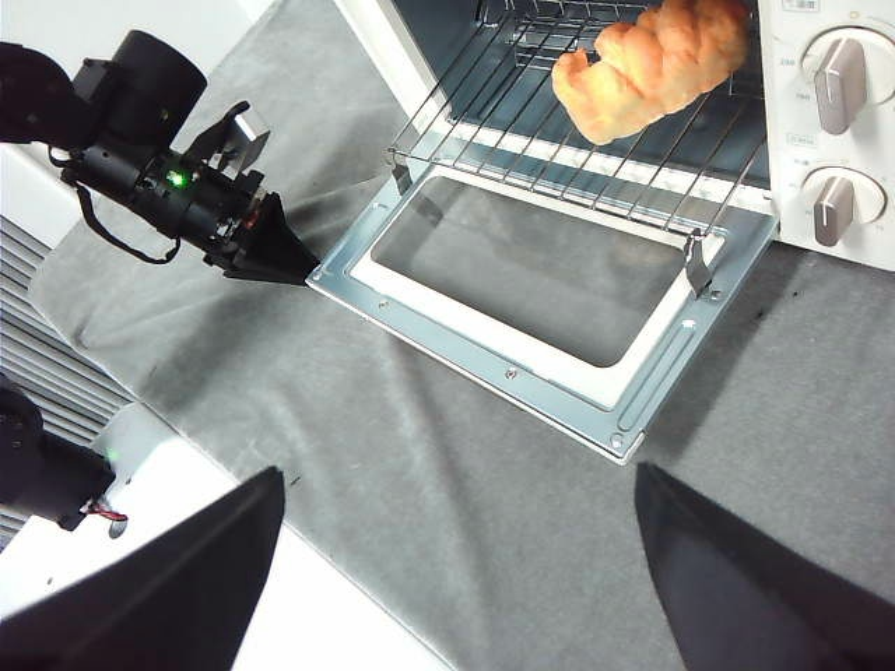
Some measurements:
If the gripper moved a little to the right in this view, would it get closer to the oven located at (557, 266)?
Yes.
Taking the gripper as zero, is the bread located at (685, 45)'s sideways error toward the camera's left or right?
Right.
